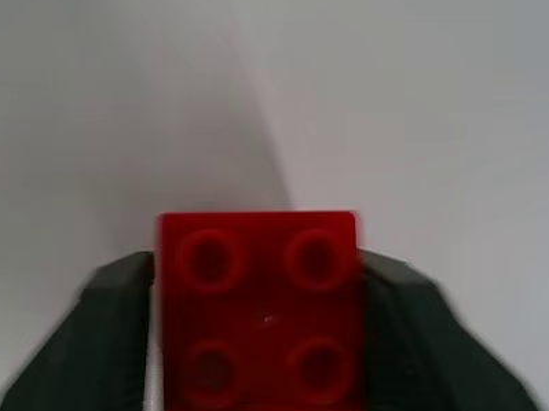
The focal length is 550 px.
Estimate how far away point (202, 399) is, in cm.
8.1
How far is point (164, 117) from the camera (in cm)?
12.5
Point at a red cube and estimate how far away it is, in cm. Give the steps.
Location: (260, 314)
Edge pixels: (161, 318), (362, 312)
Size in pixels = √((362 - 161)² + (318 - 312)²) = 201 px
Physical size ≈ 3.0 cm
Depth = focal length · physical size / size in pixels = 550 · 3.0 / 201 = 8.2 cm
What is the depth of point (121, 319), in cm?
7.2
